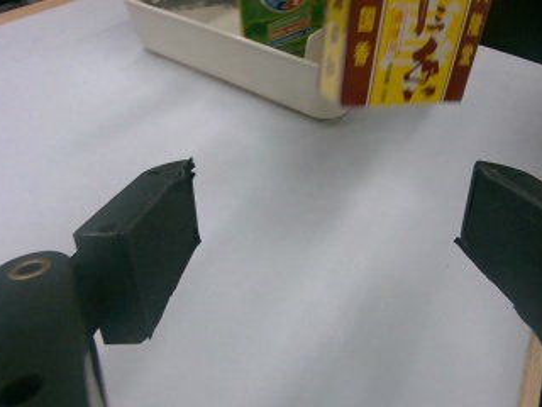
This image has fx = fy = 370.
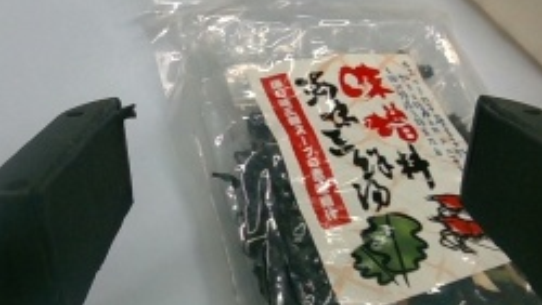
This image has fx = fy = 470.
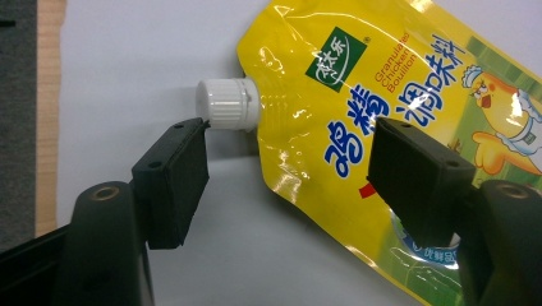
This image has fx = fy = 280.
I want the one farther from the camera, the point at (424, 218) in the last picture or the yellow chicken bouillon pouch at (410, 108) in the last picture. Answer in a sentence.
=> The yellow chicken bouillon pouch at (410, 108) in the last picture is more distant.
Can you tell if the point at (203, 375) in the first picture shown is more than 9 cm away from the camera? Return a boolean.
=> true
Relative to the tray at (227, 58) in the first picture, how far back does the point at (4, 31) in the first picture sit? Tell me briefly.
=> Close to 9.3 cm.
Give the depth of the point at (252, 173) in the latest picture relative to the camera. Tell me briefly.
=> Maybe 12.4 cm.
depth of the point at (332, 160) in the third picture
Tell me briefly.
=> 12.5 cm from the camera.
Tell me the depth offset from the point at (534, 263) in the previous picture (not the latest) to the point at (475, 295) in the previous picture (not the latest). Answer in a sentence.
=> The point at (475, 295) in the previous picture (not the latest) is 9.8 cm farther back.
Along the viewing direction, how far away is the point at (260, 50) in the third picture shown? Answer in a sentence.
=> I'd say 13.0 cm.
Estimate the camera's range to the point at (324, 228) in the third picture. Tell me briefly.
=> Close to 11.8 cm.
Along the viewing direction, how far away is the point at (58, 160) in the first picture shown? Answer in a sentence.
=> The point at (58, 160) in the first picture shown sits about 25.8 cm away.
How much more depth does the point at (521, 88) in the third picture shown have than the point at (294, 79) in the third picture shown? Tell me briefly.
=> Looks like 2.3 cm.
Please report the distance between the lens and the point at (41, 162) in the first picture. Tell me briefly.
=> 25.7 cm or so.
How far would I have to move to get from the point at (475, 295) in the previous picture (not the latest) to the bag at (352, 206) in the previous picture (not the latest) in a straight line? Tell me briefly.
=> Roughly 6.0 cm in a straight line.
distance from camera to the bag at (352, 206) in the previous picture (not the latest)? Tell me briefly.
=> Estimated at 19.5 cm.
